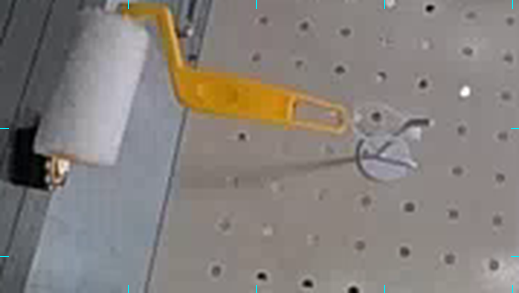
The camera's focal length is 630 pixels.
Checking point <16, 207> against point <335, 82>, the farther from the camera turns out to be point <16, 207>.
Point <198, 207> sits 40.8 centimetres from the camera.
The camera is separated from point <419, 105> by 41.9 centimetres.
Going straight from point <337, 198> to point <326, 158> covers 2.8 centimetres.
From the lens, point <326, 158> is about 41.3 centimetres away.
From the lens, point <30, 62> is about 78.8 centimetres away.
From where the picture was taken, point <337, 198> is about 40.5 centimetres away.
